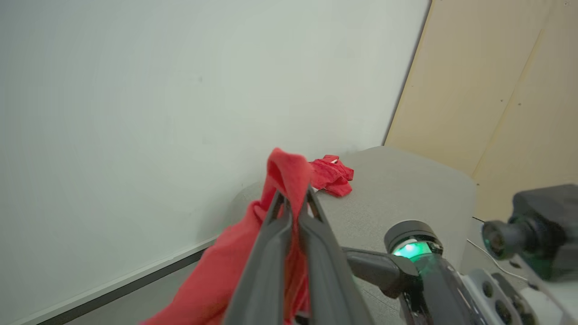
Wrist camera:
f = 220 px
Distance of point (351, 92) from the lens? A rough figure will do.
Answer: It's 106cm away.
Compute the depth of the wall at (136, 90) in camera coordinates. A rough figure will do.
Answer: Roughly 46cm.
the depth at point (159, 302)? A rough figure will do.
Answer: About 63cm from the camera.
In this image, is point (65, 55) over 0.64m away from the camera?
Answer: no
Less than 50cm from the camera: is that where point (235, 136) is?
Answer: no
